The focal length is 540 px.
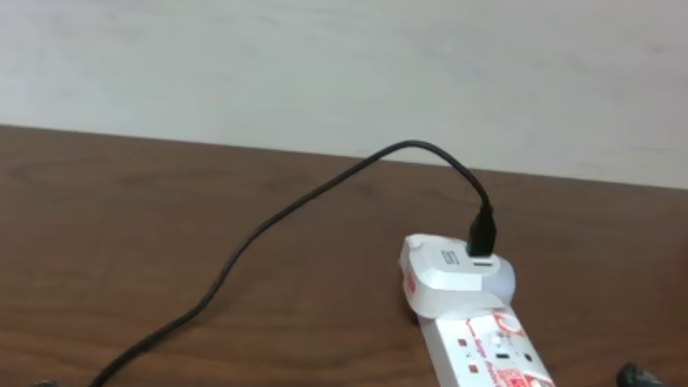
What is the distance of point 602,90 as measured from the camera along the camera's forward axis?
25.04 inches

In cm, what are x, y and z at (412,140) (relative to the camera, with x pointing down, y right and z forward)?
(-6.1, 8.0, 63.9)

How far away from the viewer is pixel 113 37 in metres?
0.55

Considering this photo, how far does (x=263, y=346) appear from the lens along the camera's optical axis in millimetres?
337

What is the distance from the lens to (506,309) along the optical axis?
0.37 metres

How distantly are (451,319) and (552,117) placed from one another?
0.39 meters

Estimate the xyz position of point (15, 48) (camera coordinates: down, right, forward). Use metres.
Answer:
(-0.147, -0.335, 0.546)

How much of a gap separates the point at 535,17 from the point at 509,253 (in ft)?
0.89

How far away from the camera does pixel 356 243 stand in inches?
18.25

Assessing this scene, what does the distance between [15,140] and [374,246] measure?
1.289ft

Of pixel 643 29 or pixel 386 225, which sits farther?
pixel 643 29

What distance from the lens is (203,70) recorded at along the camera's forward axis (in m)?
0.58

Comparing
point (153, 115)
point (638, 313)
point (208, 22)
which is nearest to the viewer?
point (638, 313)

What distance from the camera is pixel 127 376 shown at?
300 millimetres

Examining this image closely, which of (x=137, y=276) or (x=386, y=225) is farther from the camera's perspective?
(x=386, y=225)

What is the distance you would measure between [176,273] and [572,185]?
1.534 ft

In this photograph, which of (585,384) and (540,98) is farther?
(540,98)

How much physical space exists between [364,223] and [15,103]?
39.9 cm

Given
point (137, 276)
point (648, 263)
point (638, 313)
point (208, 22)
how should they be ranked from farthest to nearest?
point (208, 22) → point (648, 263) → point (638, 313) → point (137, 276)

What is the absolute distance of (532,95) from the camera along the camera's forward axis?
0.63 m

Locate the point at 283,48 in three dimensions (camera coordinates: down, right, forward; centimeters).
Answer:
(-15.1, -6.4, 57.7)

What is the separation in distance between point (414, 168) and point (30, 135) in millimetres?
421

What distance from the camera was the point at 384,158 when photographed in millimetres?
636
